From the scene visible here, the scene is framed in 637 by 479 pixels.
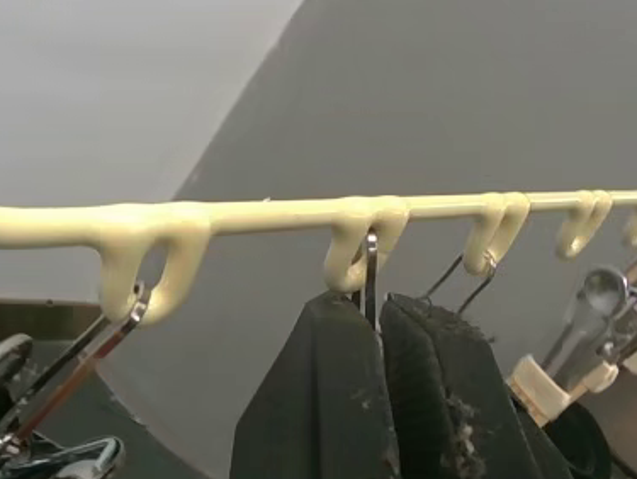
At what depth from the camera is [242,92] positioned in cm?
104.0

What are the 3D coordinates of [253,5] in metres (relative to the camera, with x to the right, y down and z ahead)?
(-0.092, -0.328, 0.952)

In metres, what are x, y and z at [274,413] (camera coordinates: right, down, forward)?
(-0.005, 0.019, 0.071)

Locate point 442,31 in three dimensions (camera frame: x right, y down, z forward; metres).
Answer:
(0.156, -0.263, 0.858)

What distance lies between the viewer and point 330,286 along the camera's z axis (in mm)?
112

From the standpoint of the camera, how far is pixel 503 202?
0.456ft

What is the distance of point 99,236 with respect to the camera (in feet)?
0.32

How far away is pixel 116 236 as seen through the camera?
99mm

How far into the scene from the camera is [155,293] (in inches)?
4.18

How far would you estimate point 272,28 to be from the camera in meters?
1.00

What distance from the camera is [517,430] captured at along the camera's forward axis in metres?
0.07

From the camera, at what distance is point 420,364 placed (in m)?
0.08
